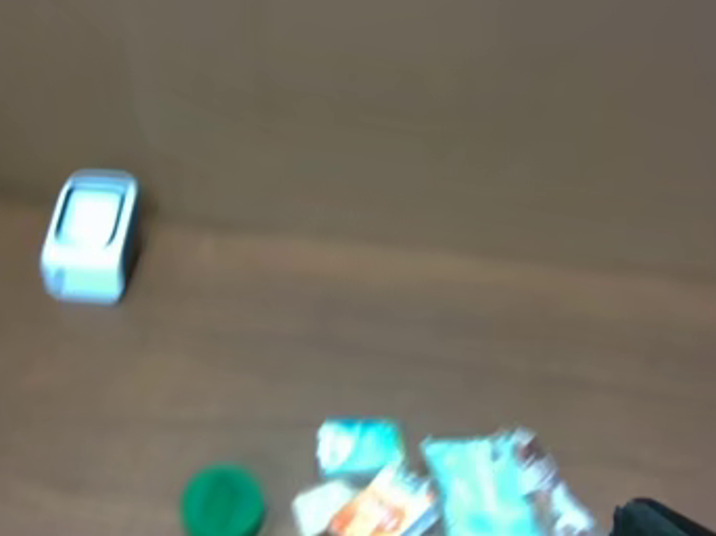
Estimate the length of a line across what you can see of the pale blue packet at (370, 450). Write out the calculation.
Physical size ≈ 7.7 cm
Opposite edges: (318, 450), (403, 450)
Size in the image = 403 − 318 = 85 px
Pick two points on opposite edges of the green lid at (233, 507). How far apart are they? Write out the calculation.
Physical size ≈ 6.3 cm
Opposite edges: (182, 507), (264, 507)
Size in the image = 264 − 182 = 82 px
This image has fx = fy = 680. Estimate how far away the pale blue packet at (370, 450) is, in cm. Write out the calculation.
Distance = focal length × physical size ÷ size in the image = 680 × 7.7 ÷ 85 = 61.6 cm
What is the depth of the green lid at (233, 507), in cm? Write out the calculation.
Distance = focal length × physical size ÷ size in the image = 680 × 6.3 ÷ 82 = 52.2 cm
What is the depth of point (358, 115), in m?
0.715
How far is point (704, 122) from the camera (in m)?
0.641
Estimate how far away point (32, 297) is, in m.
0.802
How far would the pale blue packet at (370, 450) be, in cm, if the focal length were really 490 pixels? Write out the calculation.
Distance = focal length × physical size ÷ size in the image = 490 × 7.7 ÷ 85 = 44.4 cm
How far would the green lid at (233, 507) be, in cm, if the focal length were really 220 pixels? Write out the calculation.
Distance = focal length × physical size ÷ size in the image = 220 × 6.3 ÷ 82 = 16.9 cm
